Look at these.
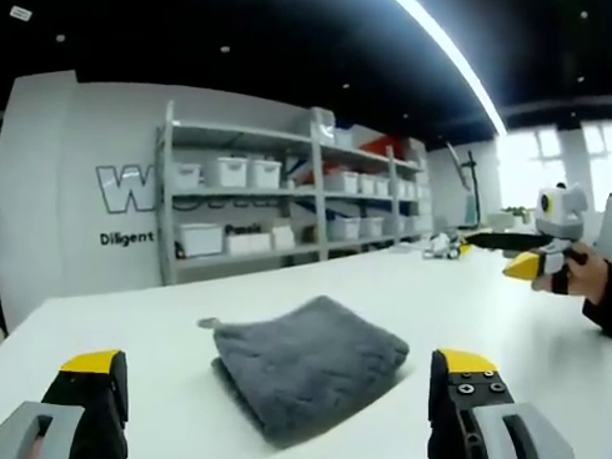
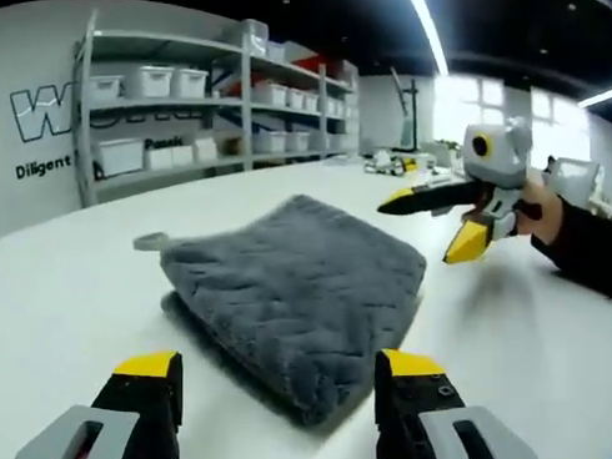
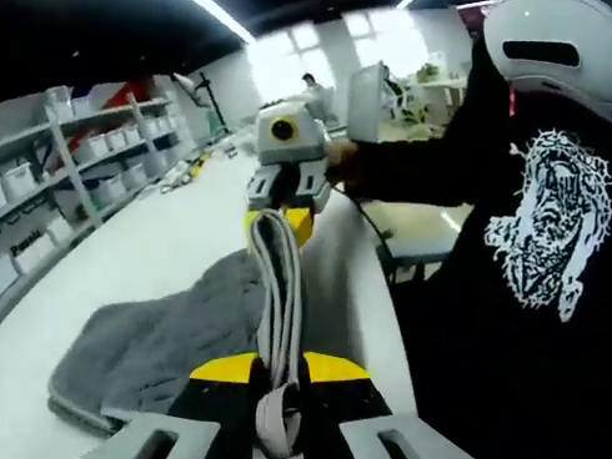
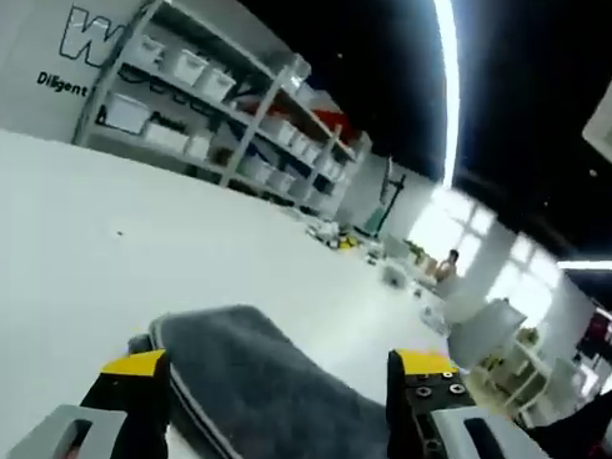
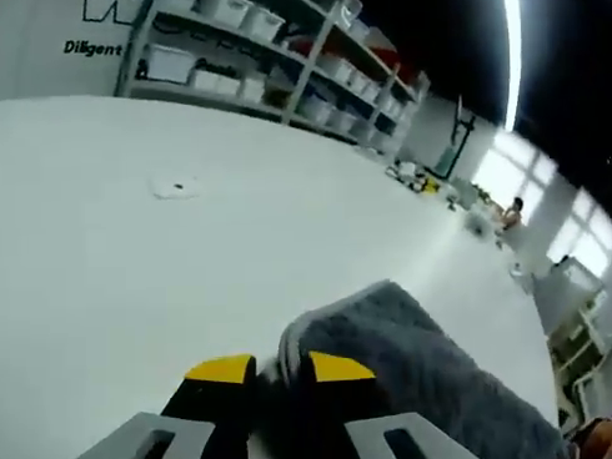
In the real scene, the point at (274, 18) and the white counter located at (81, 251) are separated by 2.33 m, point to point.
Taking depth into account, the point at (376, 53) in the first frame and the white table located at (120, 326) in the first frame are 3.34 m apart.
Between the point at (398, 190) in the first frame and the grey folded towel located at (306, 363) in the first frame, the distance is 4.05 m.
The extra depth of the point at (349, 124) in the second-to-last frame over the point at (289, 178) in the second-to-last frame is 1.41 m.
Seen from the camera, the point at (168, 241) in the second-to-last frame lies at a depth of 0.43 m.
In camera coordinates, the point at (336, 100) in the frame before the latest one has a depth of 4.57 m.
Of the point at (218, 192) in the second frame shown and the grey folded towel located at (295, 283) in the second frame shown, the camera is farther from the point at (218, 192) in the second frame shown.
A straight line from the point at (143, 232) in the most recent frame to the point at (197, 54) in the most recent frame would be 2.71 m long.
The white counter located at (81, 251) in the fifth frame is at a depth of 0.14 m.
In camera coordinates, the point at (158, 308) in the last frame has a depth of 0.14 m.
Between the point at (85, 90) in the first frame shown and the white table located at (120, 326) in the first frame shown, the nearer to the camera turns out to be the white table located at (120, 326) in the first frame shown.
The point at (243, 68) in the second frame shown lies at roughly 2.16 m from the camera.
